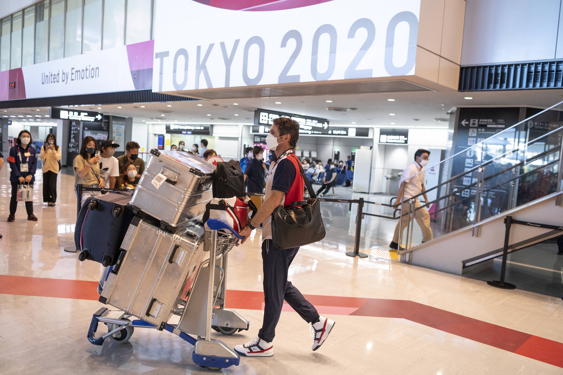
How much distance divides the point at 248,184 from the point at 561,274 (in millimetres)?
5357

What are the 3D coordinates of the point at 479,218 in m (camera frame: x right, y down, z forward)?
(2.71, 0.42, 5.47)

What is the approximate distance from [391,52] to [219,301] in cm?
433

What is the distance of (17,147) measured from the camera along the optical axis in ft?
22.4

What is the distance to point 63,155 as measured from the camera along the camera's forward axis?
74.2ft

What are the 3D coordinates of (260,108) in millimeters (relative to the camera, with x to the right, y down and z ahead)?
(-649, -2492, 12586)

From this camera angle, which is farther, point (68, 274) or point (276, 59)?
point (276, 59)

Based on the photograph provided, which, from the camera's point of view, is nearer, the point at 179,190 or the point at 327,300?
the point at 179,190

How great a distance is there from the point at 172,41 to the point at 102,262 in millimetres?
7510

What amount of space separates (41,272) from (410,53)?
5.33 metres

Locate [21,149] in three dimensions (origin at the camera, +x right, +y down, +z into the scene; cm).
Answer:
(-446, -65, 686)

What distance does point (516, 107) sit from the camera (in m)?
7.74

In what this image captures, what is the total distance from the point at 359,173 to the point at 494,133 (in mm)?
10743

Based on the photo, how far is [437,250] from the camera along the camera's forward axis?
579 cm

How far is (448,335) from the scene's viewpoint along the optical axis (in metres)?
3.53

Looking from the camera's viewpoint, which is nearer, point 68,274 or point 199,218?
point 199,218

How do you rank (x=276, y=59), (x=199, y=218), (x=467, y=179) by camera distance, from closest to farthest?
(x=199, y=218) → (x=467, y=179) → (x=276, y=59)

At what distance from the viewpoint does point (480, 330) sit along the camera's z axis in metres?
3.68

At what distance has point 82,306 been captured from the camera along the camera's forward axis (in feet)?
11.6

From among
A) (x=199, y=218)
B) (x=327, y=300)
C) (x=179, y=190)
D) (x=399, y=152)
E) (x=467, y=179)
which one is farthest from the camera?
(x=399, y=152)

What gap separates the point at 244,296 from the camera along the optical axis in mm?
4090

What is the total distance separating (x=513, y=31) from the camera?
6.25 metres

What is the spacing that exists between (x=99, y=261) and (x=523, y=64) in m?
6.57
